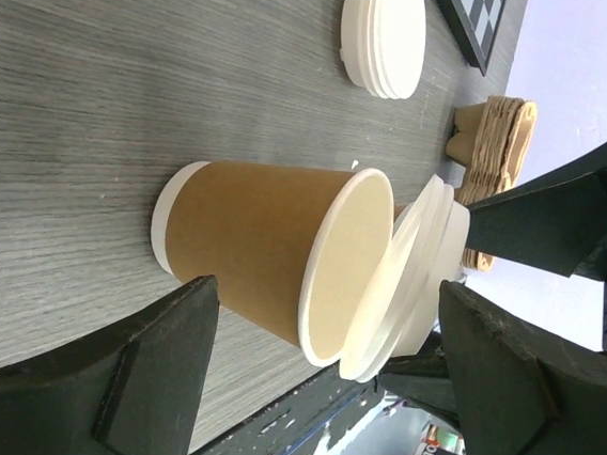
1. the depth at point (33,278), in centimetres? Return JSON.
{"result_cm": 18.4}
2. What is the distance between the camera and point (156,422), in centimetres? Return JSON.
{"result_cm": 9.9}
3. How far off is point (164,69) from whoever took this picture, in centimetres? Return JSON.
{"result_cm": 20.7}
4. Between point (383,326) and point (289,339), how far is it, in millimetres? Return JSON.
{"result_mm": 45}
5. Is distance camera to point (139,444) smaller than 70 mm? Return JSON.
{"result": false}
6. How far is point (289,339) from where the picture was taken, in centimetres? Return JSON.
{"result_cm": 18.3}
